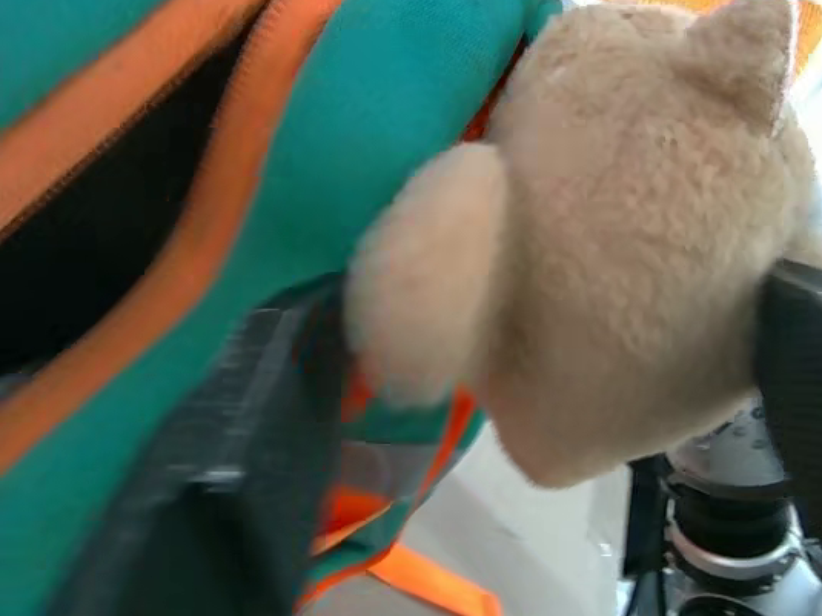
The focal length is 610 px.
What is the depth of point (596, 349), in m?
0.089
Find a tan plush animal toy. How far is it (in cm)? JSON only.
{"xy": [569, 266], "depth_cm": 8.8}
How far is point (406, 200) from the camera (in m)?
0.088
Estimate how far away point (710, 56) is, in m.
0.092
